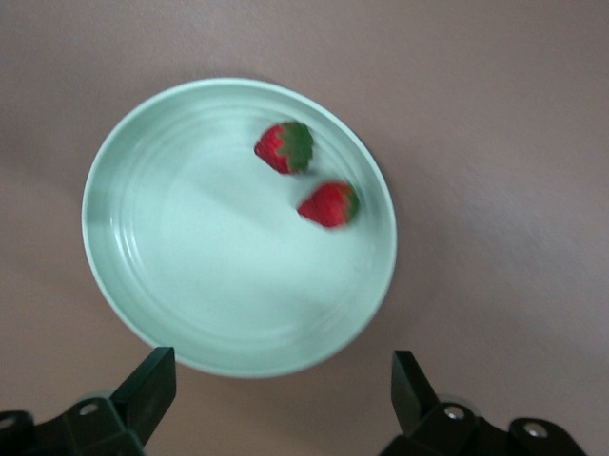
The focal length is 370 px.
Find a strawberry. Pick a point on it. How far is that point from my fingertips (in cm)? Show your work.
Where the fingertips would meet: pixel (284, 371), depth ≈ 16.4 cm
Strawberry: pixel (284, 146), depth ≈ 20.6 cm
Ahead = object depth − fingertip depth = 20.6 − 16.4 = 4.2 cm
Right of the fingertips ≈ -0.3 cm
Down from the fingertips ≈ -11.0 cm
Total distance = √(ahead² + right² + down²) = √(4.2² + (-0.3)² + (-11.0)²) = 11.8 cm
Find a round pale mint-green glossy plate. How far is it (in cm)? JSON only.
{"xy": [206, 258], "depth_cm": 25.6}
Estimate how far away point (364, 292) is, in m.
0.249
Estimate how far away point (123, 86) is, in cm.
22.6
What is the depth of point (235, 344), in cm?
26.8
